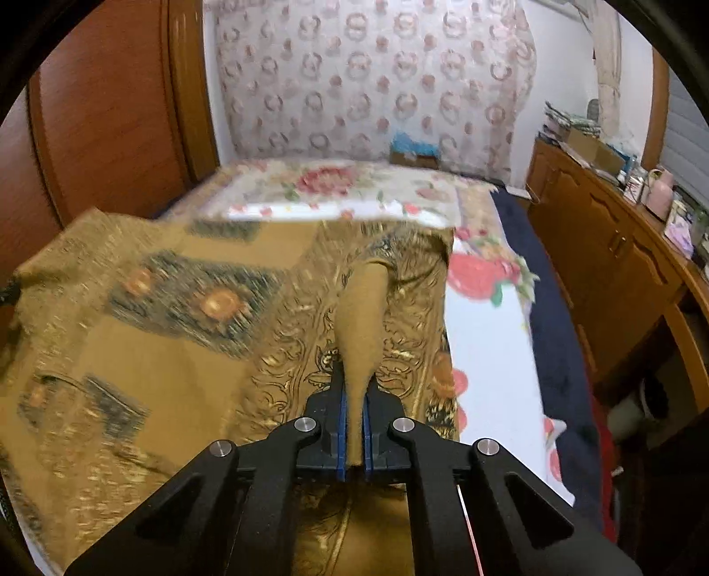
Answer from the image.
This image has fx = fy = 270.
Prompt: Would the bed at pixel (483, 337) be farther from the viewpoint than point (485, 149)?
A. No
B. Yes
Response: A. No

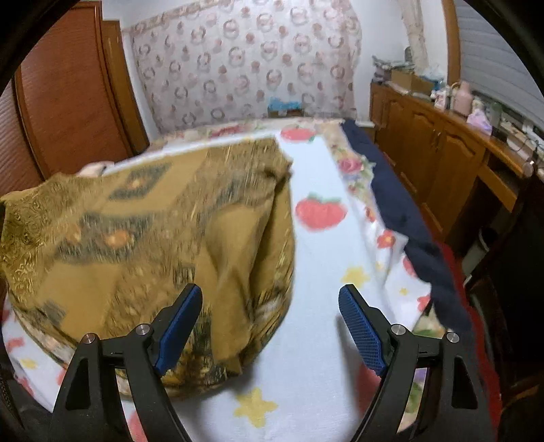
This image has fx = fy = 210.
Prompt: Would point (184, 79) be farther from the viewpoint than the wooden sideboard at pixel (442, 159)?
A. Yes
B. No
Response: A. Yes

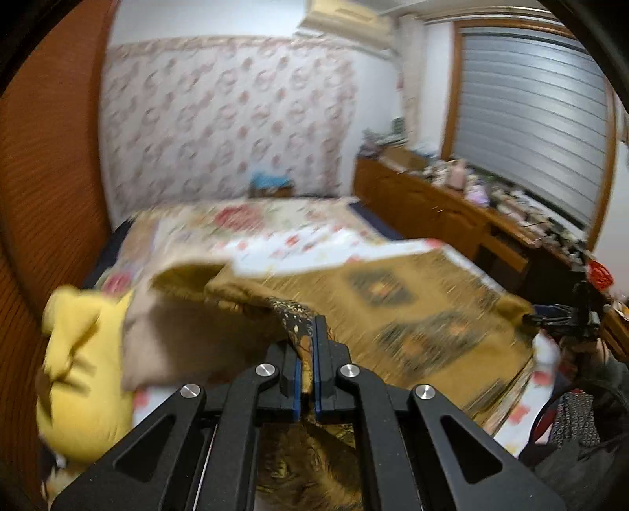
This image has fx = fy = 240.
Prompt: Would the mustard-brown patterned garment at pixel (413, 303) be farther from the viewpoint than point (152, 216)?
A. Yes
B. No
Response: B. No

